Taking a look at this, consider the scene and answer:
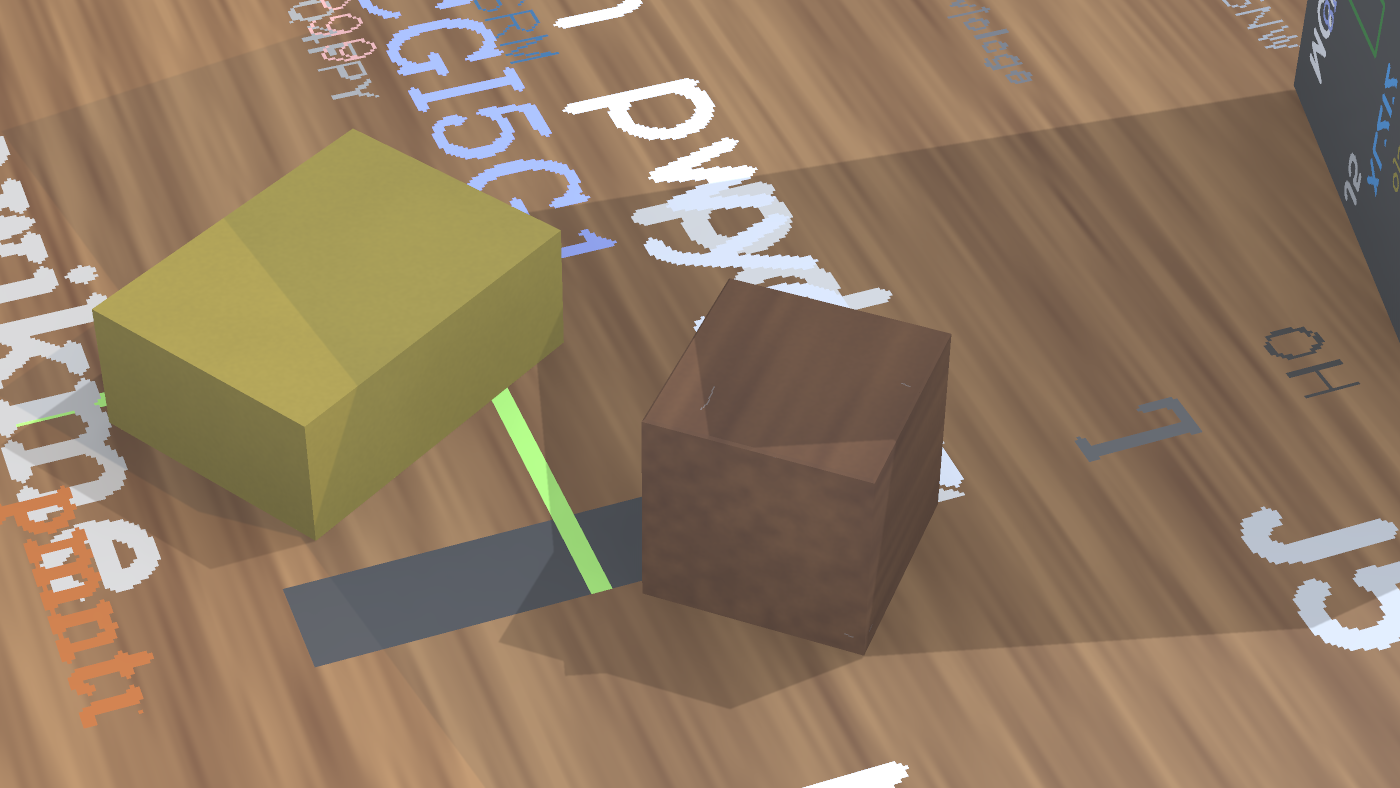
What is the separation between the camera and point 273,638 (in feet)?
1.325

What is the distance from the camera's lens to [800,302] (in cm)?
40.8

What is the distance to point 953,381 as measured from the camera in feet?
1.455

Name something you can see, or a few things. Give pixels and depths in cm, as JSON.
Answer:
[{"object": "cube", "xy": [793, 464], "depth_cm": 38.6}]

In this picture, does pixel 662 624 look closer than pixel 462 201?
Yes

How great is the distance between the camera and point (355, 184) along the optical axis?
1.454ft

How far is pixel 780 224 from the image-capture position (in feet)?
1.543

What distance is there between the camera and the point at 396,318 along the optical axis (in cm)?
42.1

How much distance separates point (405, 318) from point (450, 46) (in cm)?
9.5

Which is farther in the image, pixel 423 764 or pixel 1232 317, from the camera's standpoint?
pixel 1232 317

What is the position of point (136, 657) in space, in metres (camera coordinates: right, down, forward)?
(-0.072, 0.034, 0.401)

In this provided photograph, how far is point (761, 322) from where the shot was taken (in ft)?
1.328

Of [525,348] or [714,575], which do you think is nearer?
[714,575]

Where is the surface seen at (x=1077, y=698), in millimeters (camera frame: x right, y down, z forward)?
(48, 38, 397)

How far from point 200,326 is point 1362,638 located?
0.518 ft

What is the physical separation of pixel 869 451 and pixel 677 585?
3.6 cm

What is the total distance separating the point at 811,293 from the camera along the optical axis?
0.458 m

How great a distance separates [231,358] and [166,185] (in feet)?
0.229
